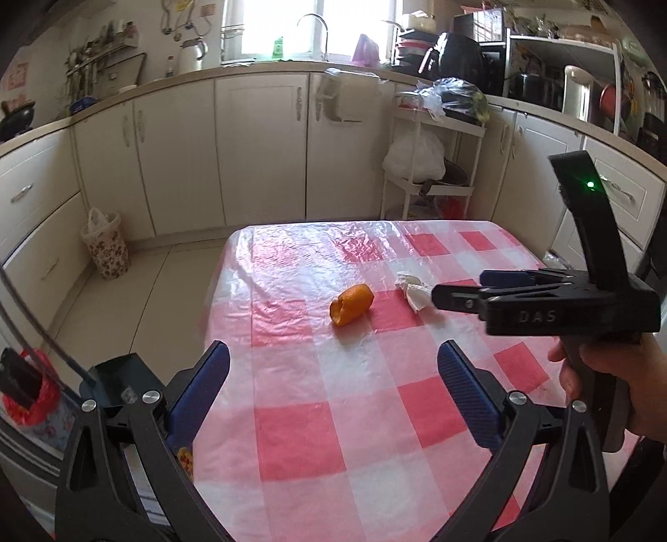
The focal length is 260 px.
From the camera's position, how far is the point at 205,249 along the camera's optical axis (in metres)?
1.07

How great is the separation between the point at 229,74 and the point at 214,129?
0.23 metres

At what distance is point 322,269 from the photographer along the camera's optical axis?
0.972 ft

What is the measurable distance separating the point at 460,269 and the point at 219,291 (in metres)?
0.30

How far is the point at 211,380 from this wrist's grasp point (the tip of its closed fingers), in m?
0.06

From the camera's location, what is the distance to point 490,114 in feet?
2.57

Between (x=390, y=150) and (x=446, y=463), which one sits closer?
(x=446, y=463)

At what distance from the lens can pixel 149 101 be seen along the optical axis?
0.65 meters

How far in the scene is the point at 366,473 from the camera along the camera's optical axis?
0.13 metres

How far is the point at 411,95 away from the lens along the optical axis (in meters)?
0.73

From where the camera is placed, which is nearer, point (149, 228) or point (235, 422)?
point (235, 422)

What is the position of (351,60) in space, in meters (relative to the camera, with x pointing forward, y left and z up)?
(1.033, -0.113, 1.146)

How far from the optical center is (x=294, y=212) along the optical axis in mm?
1129

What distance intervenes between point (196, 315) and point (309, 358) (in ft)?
2.38

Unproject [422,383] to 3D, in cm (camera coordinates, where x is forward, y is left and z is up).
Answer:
(18.4, -7.4, -9.0)

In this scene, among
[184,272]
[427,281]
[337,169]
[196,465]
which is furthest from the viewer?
[337,169]

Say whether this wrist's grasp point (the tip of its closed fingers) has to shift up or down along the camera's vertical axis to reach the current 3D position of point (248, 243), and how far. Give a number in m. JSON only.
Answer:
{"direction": "up", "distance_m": 0.074}

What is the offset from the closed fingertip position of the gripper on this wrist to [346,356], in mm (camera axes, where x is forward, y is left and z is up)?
(73, -13, -35)

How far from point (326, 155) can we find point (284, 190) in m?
0.23

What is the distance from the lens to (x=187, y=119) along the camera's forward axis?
758mm

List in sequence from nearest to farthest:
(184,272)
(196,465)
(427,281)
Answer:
1. (196,465)
2. (427,281)
3. (184,272)

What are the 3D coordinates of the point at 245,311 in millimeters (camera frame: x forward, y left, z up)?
(235, 82, -38)

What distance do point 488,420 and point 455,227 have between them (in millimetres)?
406

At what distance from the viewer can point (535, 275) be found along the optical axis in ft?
0.55

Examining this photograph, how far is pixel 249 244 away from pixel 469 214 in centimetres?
109.1

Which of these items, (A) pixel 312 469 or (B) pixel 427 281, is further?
(B) pixel 427 281

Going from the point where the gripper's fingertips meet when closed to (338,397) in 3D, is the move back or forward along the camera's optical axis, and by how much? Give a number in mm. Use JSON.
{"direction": "forward", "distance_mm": 43}
